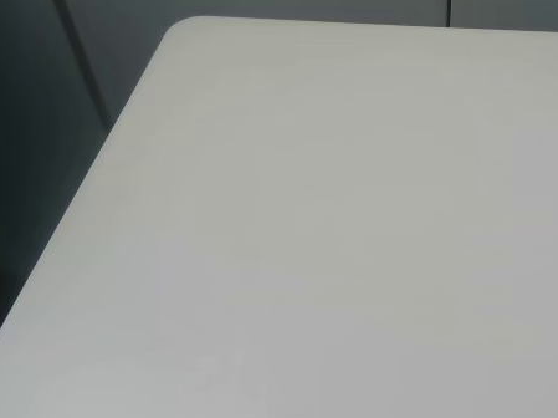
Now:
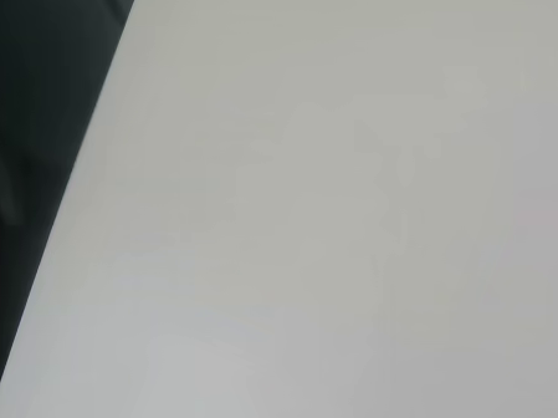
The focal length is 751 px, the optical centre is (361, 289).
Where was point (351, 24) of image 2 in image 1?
[318, 145]
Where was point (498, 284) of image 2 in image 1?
[440, 373]
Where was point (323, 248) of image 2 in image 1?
[274, 330]
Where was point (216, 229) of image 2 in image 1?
[171, 307]
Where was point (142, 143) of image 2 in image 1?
[110, 228]
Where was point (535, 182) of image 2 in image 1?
[478, 286]
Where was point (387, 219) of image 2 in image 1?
[337, 308]
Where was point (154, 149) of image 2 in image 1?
[121, 234]
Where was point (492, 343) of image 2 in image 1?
out of view
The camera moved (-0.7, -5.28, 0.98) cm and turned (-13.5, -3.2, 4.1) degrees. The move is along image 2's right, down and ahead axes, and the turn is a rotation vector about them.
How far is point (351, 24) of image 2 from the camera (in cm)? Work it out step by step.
In image 1: (318, 145)
Lens distortion: small
With the camera's turn undone = (318, 145) rotated by (13.5, 3.2, -4.1) degrees = (341, -48)
Disparity in y = -48 - 24 = -72 px
Pixels from centre = -48 - 289 = -337 px
Depth = (focal length * move down - pixels from centre * move ahead) / disparity = (751 * (-5.28) - (-337) * 0.98) / (-72) = (-3965.28 - (-330.26)) / (-72) = -3635.02 / (-72) = 50.5 cm
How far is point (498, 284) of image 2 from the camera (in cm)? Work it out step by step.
In image 1: (440, 373)
Lens distortion: small
With the camera's turn undone = (440, 373) rotated by (13.5, 3.2, -4.1) degrees = (483, 188)
Disparity in y = 188 - 284 = -96 px
Pixels from centre = 188 - 289 = -101 px
Depth = (focal length * move down - pixels from centre * move ahead) / disparity = (751 * (-5.28) - (-101) * 0.98) / (-96) = (-3965.28 - (-98.98)) / (-96) = -3866.3 / (-96) = 40.3 cm
